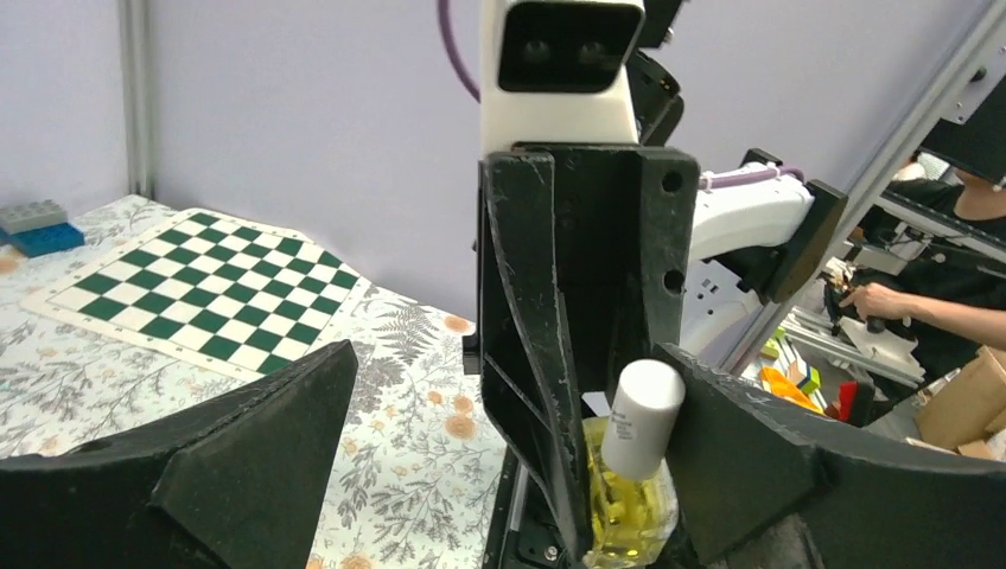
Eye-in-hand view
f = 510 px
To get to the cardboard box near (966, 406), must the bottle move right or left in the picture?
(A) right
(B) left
A
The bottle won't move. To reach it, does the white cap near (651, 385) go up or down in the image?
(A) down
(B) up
A
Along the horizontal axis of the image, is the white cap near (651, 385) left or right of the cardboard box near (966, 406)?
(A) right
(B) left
B
